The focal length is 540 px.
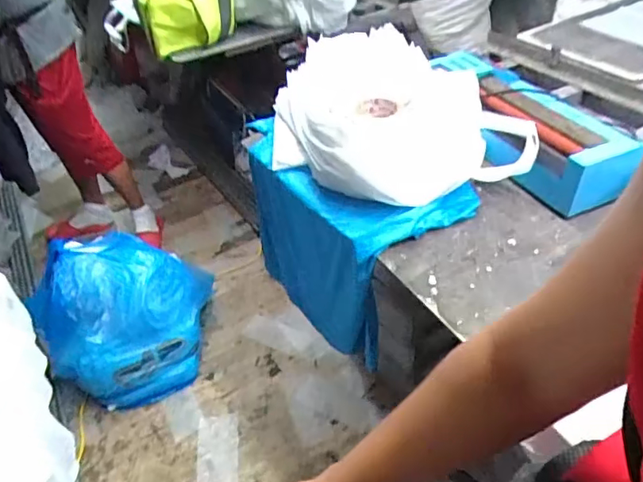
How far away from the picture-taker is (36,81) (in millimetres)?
1803

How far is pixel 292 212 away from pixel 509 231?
0.431 m

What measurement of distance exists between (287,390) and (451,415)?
1.252 metres

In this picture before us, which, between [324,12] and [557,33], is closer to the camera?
[557,33]

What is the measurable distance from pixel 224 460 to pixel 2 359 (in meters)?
0.745

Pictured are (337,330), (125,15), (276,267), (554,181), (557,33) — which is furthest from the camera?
(125,15)

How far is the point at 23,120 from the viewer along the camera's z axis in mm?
2051

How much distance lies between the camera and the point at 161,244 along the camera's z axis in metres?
2.230

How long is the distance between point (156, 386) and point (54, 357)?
0.987ft

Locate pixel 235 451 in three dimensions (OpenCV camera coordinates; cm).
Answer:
(-24.0, 58.6, 149.6)

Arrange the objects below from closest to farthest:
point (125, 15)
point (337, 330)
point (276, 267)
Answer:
point (337, 330)
point (276, 267)
point (125, 15)

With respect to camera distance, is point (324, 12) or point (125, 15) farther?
point (125, 15)

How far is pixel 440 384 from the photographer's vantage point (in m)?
0.421

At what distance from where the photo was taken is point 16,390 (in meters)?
0.892

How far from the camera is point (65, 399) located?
63.38 inches

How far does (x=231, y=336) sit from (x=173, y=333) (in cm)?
23.3

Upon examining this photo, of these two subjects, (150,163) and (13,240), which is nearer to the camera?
(13,240)

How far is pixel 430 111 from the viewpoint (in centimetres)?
110.4

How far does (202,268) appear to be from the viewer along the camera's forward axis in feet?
6.390

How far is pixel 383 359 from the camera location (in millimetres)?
1548

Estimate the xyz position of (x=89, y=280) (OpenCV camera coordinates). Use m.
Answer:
(-0.657, 0.111, 1.521)

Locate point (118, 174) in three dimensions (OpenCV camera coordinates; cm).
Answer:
(-76.4, -25.3, 202.7)

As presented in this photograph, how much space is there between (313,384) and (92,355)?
2.114 ft
